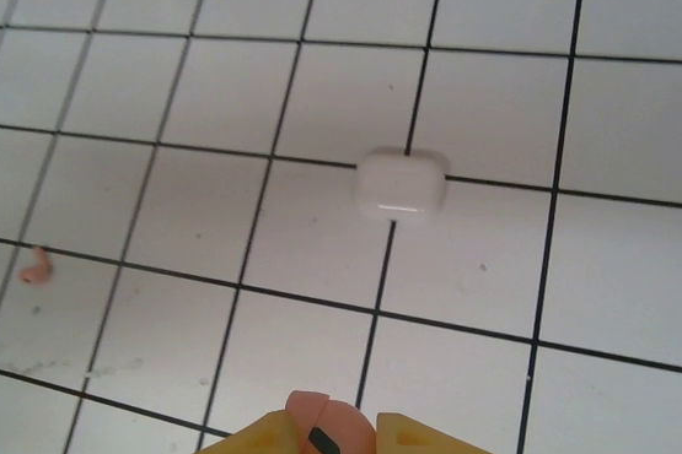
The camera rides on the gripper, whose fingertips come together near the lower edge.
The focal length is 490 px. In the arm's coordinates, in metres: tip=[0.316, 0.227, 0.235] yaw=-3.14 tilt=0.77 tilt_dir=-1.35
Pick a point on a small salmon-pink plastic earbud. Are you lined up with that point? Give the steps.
Small salmon-pink plastic earbud: pixel (337, 439)
Where the gripper would land if lowered straight down: (338, 442)
Gap right in the image ≈ 0.002 m
Gap up in the image ≈ 0.001 m
Image right, in the arm's axes = (cos(yaw), sin(yaw)) = (cos(-3.14), sin(-3.14)) = (-1.000, -0.002)
Image up, in the arm's axes = (-sin(yaw), cos(yaw)) = (0.002, -1.000)
Move = gap right × image right + gap up × image up = 0.002 × (-1.000, -0.002) + 0.001 × (0.002, -1.000) = (-0.002, -0.001) m
Target = tip + move = (0.316, 0.227) + (-0.002, -0.001) = (0.314, 0.226) m
Distance to move = √((-0.002)² + (-0.001)²) = 0.002 m
Lined up (within 0.02 m)? 0.002 < 0.02, so yes
